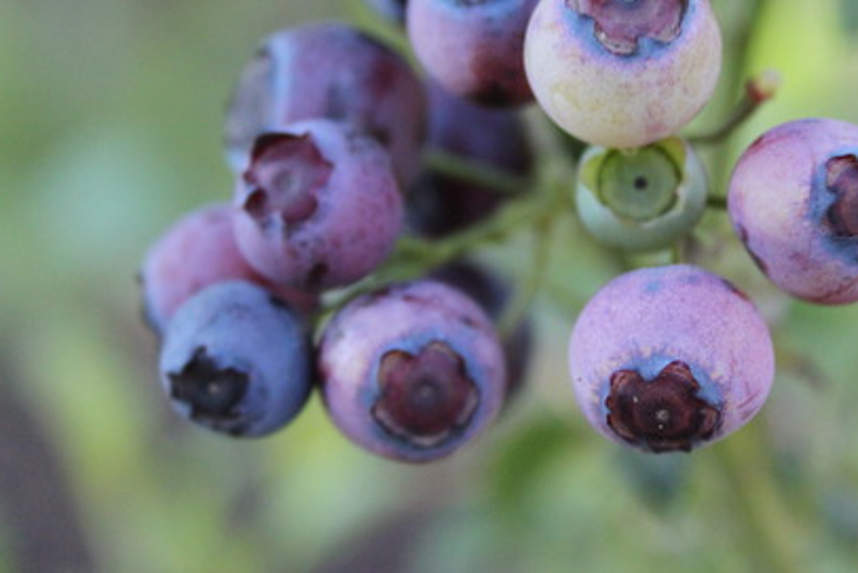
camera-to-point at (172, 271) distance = 16 cm.
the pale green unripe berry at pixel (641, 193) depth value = 14 cm.
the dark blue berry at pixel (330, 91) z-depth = 16 cm.
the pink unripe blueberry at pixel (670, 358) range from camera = 13 cm.
